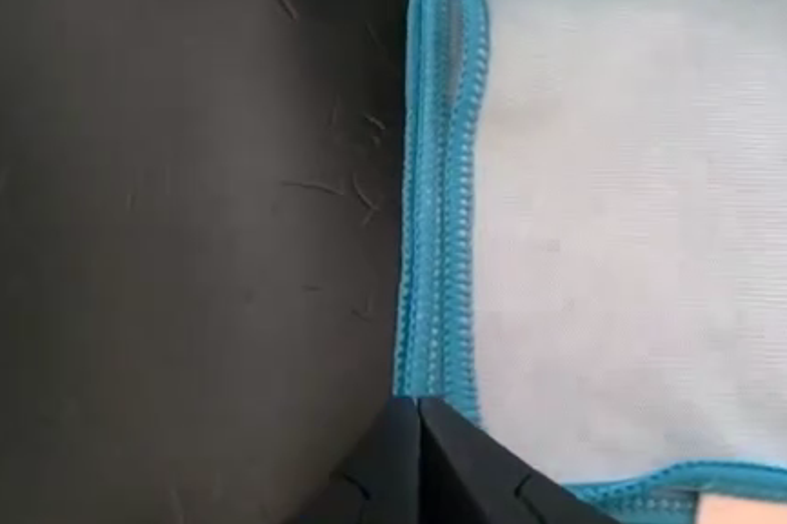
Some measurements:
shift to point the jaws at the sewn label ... right by 2.5 in; down by 0.8 in
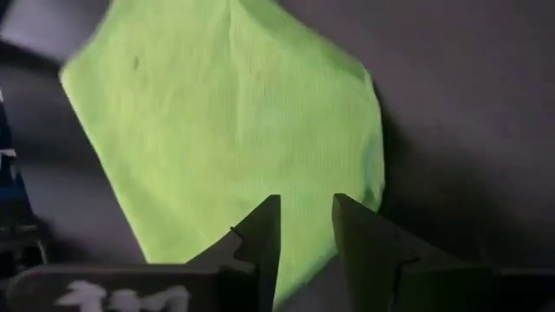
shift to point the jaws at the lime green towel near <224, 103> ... left by 1.9 in; up by 0.9 in
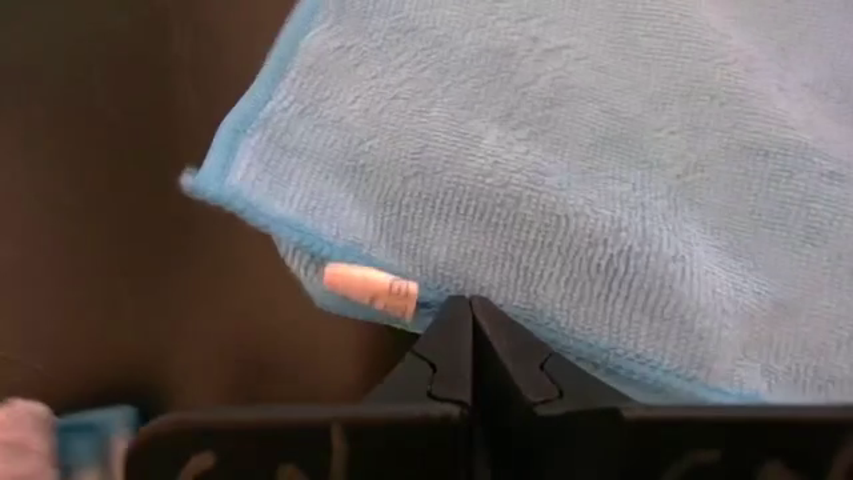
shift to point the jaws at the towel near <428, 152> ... left by 0.4 in; up by 1.6 in
